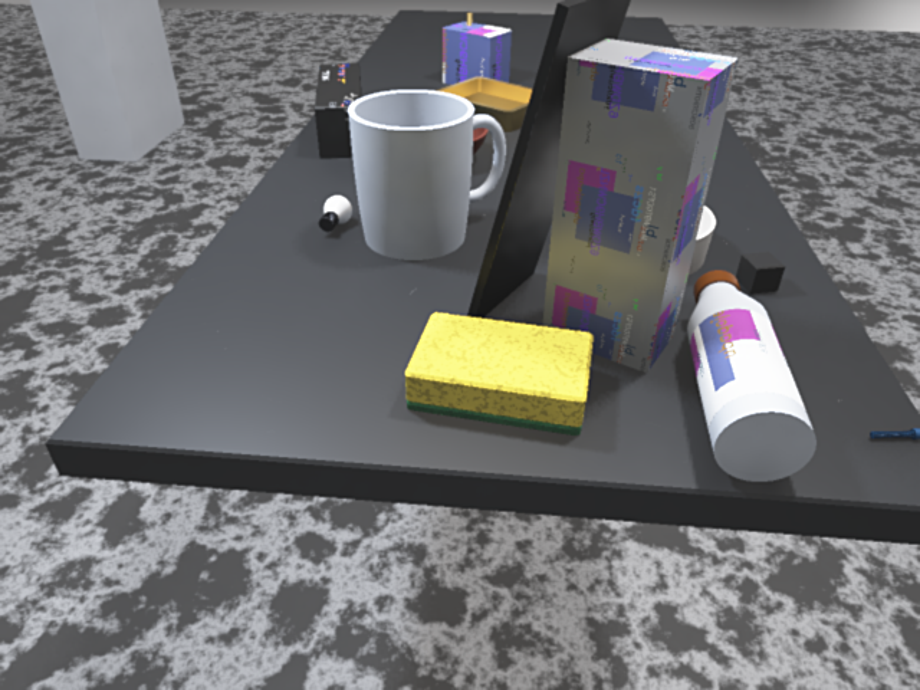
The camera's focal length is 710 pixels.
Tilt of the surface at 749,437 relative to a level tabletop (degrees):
90
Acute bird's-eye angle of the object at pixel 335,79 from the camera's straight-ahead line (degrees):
8
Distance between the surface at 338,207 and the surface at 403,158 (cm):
11
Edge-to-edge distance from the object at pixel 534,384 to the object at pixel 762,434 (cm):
6
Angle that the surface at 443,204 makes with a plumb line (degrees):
3
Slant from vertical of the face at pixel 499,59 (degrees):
0
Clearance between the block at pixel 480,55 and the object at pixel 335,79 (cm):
15
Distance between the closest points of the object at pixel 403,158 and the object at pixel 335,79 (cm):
14
